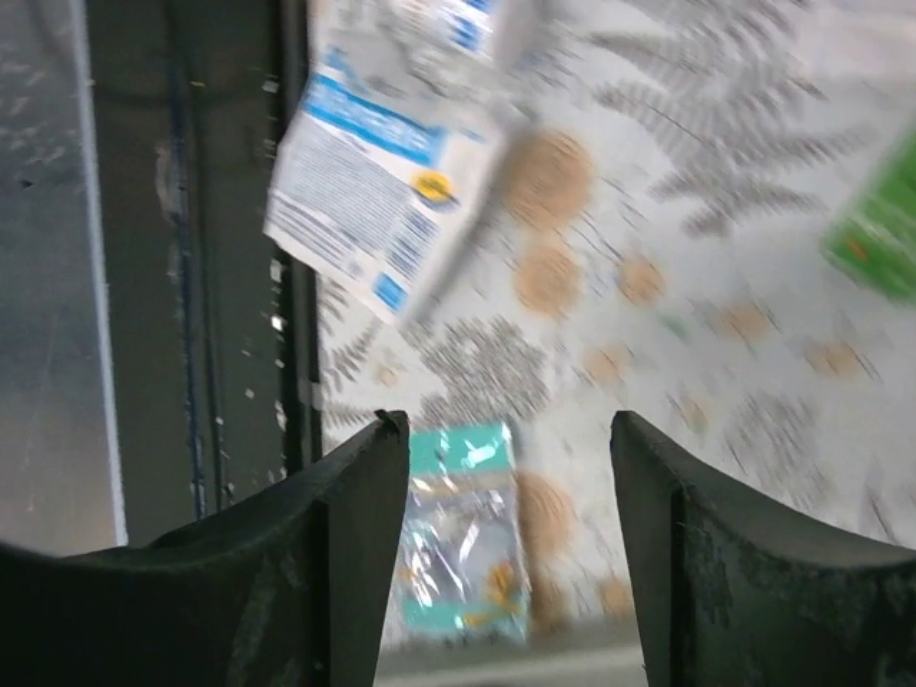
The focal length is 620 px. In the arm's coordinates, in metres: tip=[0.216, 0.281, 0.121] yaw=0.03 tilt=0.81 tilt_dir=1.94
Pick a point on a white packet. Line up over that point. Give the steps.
White packet: at (382, 179)
Going straight down, the gripper lands at: (605, 361)
Gap right in the image ~ -0.089 m
Gap up in the image ~ 0.077 m
Image right, in the arm's axes = (cos(yaw), sin(yaw)) = (cos(0.03), sin(0.03)) = (1.000, 0.030)
Image up, in the arm's axes = (-sin(yaw), cos(yaw)) = (-0.030, 1.000)
Move = gap right * image right + gap up * image up = -0.089 * (1.000, 0.030) + 0.077 * (-0.030, 1.000) = (-0.091, 0.074) m
Goal = tip + move = (0.216, 0.281) + (-0.091, 0.074) = (0.125, 0.355) m
Distance to move = sqrt((-0.091)**2 + 0.074**2) = 0.117 m
Lined up before moving (within 0.02 m)? 0.117 >= 0.02, so no
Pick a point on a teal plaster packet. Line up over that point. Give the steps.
Teal plaster packet: at (463, 550)
Going straight down, the gripper lands at: (605, 361)
Gap right in the image ~ -0.061 m
Gap up in the image ~ -0.086 m
Image right, in the arm's axes = (cos(yaw), sin(yaw)) = (cos(0.03), sin(0.03)) = (1.000, 0.030)
Image up, in the arm's axes = (-sin(yaw), cos(yaw)) = (-0.030, 1.000)
Move = gap right * image right + gap up * image up = -0.061 * (1.000, 0.030) + (-0.086) * (-0.030, 1.000) = (-0.058, -0.088) m
Goal = tip + move = (0.216, 0.281) + (-0.058, -0.088) = (0.158, 0.193) m
Distance to move = sqrt((-0.058)**2 + (-0.088)**2) = 0.105 m
Lined up before moving (within 0.02 m)? 0.105 >= 0.02, so no
